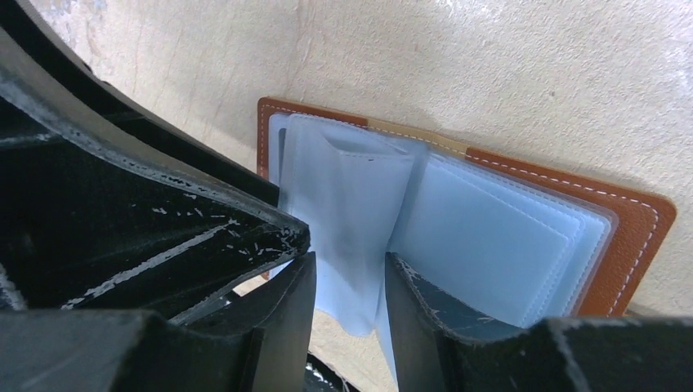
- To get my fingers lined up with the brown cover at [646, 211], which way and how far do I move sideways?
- right: 9.1 cm
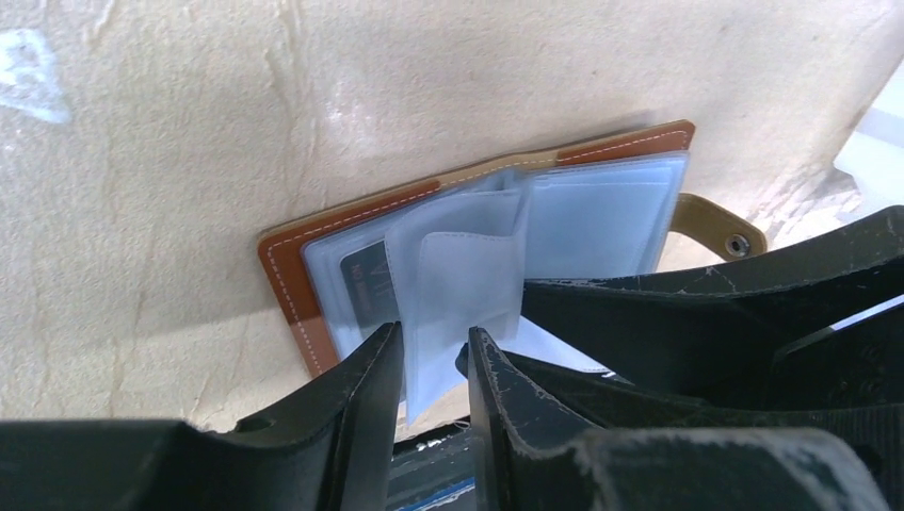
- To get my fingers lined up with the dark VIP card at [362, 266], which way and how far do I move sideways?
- left: 2.3 cm
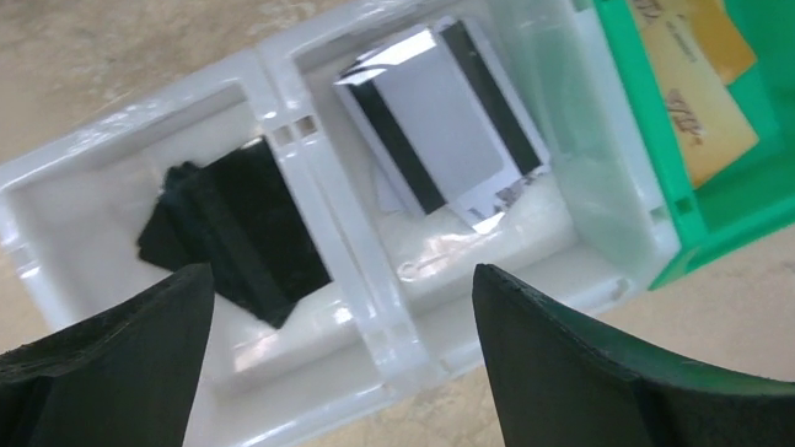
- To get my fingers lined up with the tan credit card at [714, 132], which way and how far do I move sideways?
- right: 19.4 cm
